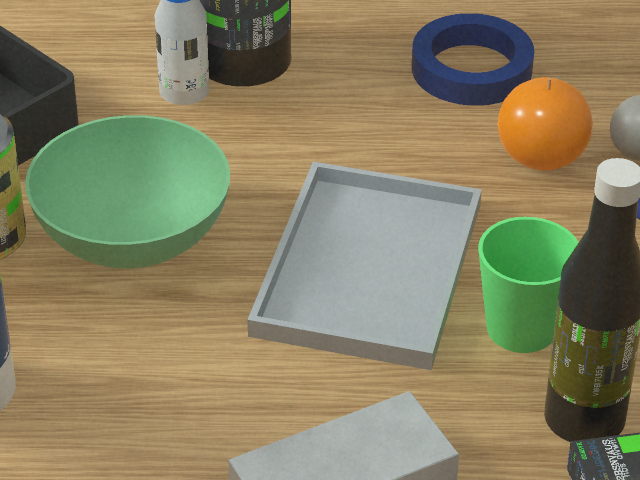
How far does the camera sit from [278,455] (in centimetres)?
130.2

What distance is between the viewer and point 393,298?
1.462 meters

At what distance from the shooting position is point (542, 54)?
1.716 meters

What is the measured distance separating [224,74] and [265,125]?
0.236 feet

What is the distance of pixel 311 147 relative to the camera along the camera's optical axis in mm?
1610

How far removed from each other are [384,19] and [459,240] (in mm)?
342

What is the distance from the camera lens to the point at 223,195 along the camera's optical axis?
1467 millimetres

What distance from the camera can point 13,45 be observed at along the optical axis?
1.641 m

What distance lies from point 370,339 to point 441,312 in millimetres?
63

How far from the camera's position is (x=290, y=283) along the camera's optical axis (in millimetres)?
1474

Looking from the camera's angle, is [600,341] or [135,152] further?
[135,152]

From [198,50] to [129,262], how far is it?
0.260m

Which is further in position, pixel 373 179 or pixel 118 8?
pixel 118 8

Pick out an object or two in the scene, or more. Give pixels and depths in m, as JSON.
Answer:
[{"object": "cup", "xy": [527, 260], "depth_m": 1.435}, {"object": "bowl", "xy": [128, 189], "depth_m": 1.552}]

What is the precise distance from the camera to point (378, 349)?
1406 mm

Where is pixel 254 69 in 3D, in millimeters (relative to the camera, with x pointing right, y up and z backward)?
(-59, 153, -1666)

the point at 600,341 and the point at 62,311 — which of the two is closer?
the point at 600,341

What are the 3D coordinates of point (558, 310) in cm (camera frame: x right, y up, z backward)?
(16.6, -4.9, -129.7)
